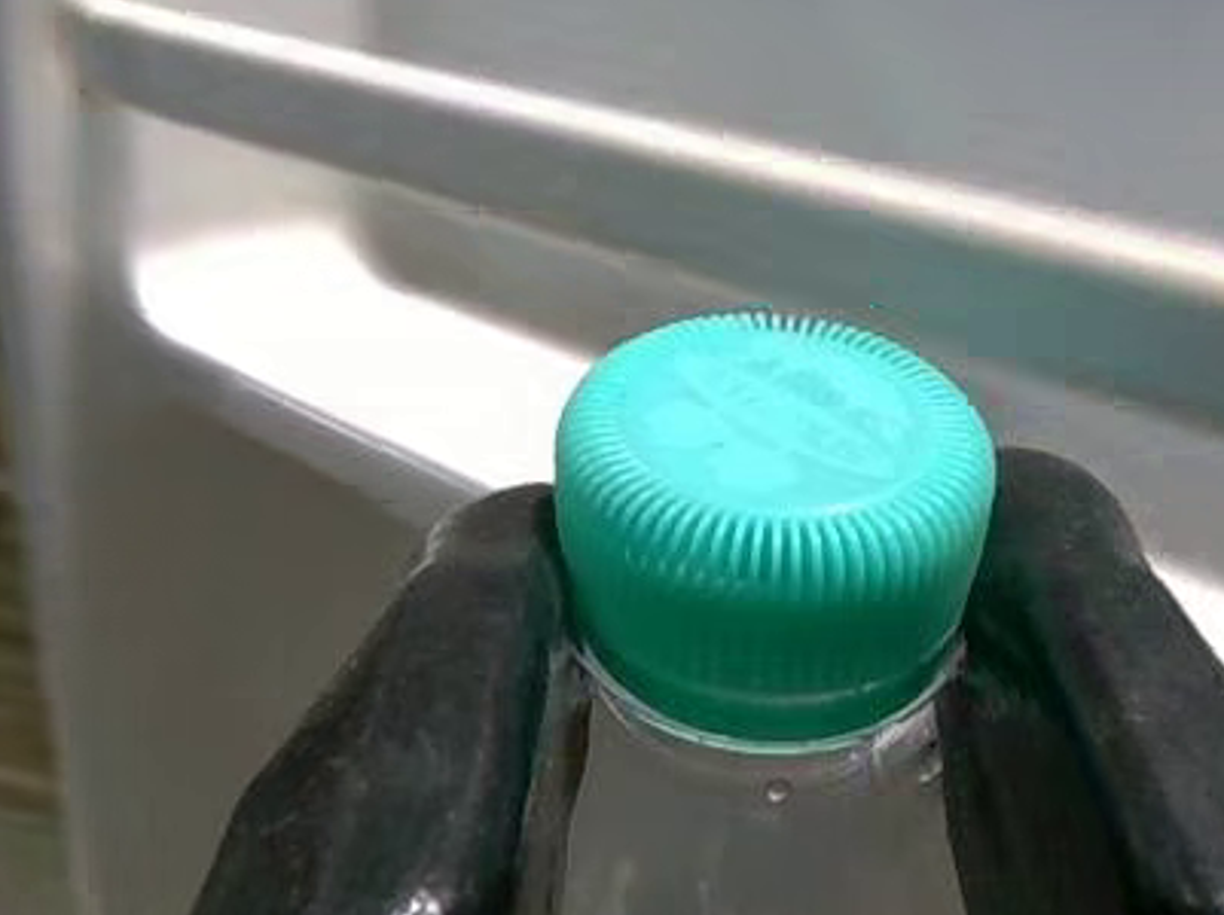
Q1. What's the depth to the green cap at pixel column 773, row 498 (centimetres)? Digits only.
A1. 7

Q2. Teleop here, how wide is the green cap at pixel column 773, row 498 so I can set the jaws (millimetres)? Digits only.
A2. 27

